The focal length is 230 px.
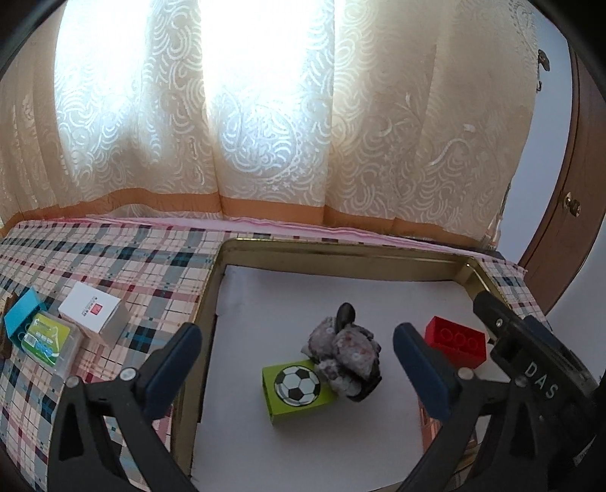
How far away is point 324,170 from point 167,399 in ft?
0.885

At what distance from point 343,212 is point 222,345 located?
0.232 meters

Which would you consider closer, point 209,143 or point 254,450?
point 254,450

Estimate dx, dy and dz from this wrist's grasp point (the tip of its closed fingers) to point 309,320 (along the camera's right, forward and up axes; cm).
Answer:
(1.1, 6.3, -1.8)

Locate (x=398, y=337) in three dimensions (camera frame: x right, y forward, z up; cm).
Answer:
(4.7, 9.6, -3.7)

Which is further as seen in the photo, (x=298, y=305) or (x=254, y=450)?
(x=298, y=305)

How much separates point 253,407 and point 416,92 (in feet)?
1.112

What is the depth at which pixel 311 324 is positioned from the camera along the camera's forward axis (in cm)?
19.1

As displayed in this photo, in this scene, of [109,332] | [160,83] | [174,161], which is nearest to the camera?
[109,332]

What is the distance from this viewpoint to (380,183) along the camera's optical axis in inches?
10.77

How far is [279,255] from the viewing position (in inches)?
8.41

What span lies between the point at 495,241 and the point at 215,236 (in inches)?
20.98

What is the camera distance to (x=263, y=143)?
0.779 ft

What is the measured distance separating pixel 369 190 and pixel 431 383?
260 mm

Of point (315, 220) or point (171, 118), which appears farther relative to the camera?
point (315, 220)

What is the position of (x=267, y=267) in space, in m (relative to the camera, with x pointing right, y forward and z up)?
(-0.028, 0.221, -0.008)

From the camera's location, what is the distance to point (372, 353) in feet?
0.375

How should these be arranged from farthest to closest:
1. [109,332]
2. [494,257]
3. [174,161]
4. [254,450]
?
[494,257] > [174,161] > [109,332] > [254,450]

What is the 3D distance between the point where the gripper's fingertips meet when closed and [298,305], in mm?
72

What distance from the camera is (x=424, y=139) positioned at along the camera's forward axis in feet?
0.742

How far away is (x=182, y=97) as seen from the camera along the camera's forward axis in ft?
0.615

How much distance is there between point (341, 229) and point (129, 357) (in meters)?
0.294

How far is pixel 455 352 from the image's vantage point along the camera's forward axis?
5.91 inches

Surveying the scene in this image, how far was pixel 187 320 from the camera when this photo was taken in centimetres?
18.4

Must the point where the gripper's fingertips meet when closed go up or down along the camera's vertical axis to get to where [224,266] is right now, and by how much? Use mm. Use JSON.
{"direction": "up", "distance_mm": 28}

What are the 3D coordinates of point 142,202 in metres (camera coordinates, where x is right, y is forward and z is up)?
(-0.248, 0.306, 0.091)

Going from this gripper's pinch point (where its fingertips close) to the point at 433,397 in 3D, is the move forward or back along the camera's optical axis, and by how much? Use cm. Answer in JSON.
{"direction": "back", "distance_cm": 6.8}
